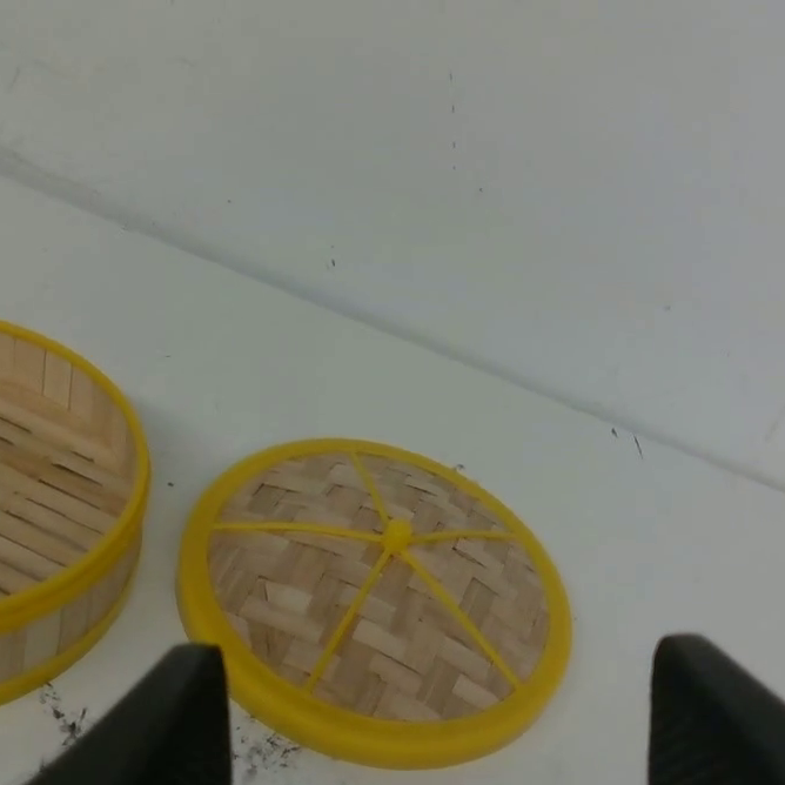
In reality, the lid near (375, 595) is 212 mm wide.
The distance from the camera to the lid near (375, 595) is 552 mm.
